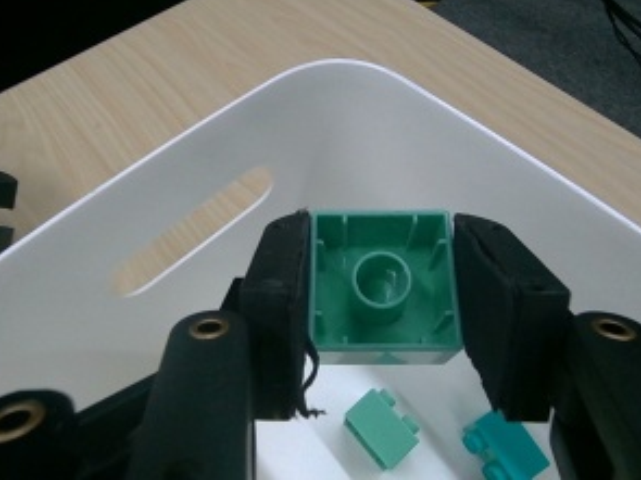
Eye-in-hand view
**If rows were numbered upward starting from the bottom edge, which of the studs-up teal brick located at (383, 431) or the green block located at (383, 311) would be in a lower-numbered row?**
the studs-up teal brick

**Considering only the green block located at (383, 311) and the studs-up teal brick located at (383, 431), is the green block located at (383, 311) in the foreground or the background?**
the foreground

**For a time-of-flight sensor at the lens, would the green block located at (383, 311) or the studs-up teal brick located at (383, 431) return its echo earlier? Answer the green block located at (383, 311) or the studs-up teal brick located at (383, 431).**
the green block

